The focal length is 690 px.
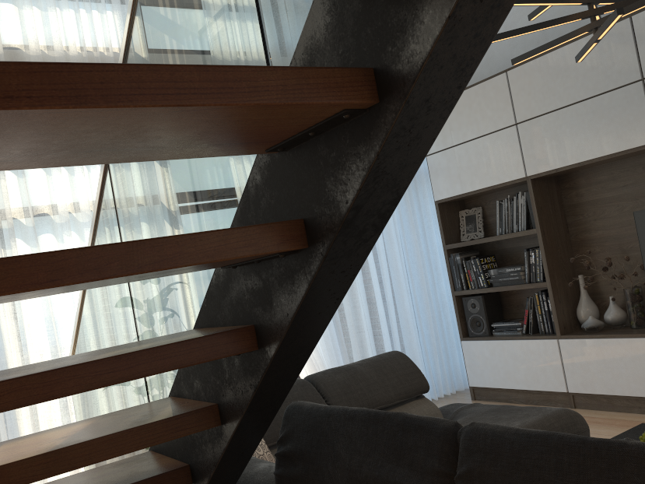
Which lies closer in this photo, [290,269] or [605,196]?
[290,269]

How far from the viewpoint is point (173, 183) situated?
1744 mm

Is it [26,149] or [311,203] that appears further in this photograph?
[311,203]

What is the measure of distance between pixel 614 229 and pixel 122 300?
3.71 metres

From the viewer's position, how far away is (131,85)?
0.77 metres

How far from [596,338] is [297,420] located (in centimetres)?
355

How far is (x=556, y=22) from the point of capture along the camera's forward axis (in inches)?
107

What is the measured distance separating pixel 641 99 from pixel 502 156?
1153mm

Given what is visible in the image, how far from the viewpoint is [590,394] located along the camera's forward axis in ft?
15.6

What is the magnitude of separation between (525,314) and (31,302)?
349 cm

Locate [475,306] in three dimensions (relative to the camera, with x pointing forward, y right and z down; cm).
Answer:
(563, 126, 53)

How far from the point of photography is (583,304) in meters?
4.90

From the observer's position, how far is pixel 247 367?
56.0 inches

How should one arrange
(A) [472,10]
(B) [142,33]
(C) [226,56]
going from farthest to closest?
(B) [142,33] > (C) [226,56] > (A) [472,10]

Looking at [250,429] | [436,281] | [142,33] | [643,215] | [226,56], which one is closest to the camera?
[226,56]

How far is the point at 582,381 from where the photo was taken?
477cm

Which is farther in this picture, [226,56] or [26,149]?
[226,56]

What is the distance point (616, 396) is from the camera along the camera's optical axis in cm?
458

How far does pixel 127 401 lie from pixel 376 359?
179cm

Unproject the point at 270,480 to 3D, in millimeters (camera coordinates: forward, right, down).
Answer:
(1891, -143, 653)

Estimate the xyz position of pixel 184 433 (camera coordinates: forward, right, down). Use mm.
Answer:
(1525, -305, 422)

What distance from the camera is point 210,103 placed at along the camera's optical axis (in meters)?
0.82

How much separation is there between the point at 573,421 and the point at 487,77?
3.16m
